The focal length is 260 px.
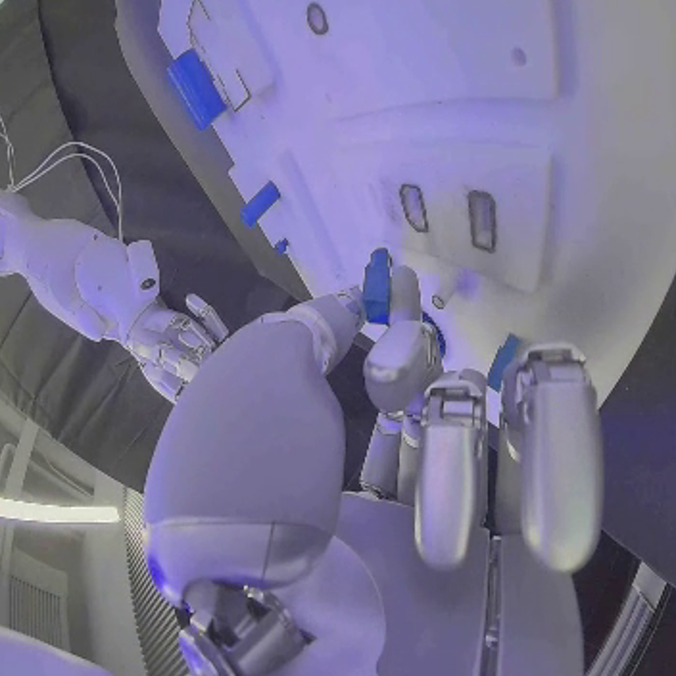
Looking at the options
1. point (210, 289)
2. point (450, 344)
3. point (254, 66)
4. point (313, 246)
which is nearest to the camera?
point (254, 66)

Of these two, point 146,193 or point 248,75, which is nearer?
point 248,75

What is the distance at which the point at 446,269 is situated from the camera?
0.15m

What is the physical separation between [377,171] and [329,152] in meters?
0.04

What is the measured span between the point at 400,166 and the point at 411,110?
2.3 cm

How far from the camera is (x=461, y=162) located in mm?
85

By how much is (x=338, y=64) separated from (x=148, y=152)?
3.429 feet

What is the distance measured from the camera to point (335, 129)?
13.3cm

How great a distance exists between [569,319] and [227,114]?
0.30 metres

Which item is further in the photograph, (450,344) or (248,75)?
(450,344)

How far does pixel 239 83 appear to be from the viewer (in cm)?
12.9

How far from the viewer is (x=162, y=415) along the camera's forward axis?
109.5 centimetres

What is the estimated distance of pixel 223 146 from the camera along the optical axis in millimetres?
286

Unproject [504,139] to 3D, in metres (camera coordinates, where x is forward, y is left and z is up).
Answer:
(0.071, -0.057, 0.057)

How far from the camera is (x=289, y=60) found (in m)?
0.11

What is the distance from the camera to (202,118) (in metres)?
0.19

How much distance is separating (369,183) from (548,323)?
112 mm

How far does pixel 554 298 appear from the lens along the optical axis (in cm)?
9.3

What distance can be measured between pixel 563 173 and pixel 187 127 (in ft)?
1.63

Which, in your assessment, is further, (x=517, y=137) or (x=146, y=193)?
(x=146, y=193)

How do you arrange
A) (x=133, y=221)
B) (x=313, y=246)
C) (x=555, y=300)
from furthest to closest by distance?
(x=133, y=221)
(x=313, y=246)
(x=555, y=300)

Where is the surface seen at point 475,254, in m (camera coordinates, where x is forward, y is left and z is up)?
(0.109, -0.064, 0.032)

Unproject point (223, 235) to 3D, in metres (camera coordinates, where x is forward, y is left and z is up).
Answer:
(1.022, 0.485, 0.349)
